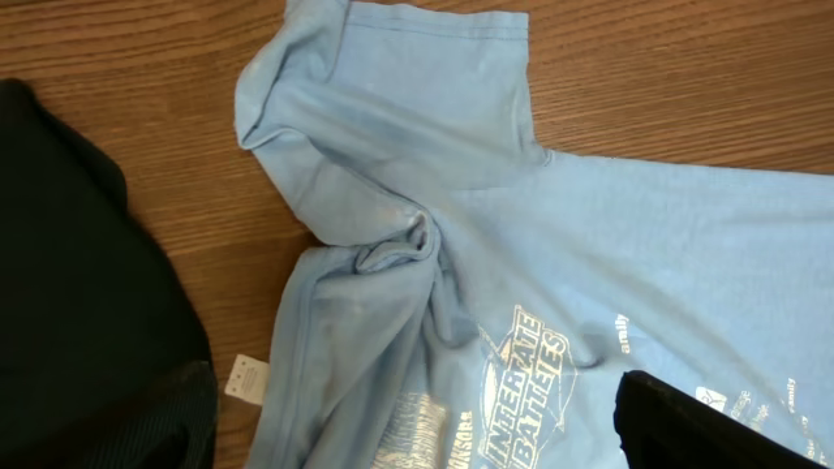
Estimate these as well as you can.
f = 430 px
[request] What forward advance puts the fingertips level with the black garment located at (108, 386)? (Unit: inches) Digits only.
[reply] 4.5
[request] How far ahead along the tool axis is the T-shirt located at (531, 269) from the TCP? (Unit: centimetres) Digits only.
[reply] 15.9
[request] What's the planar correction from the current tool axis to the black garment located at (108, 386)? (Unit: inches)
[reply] 7.2 left, 4.7 down
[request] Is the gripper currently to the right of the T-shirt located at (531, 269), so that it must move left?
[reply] no
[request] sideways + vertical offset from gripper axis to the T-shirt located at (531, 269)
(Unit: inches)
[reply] 2.8 right, 2.5 down
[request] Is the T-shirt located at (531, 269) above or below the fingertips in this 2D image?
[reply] above
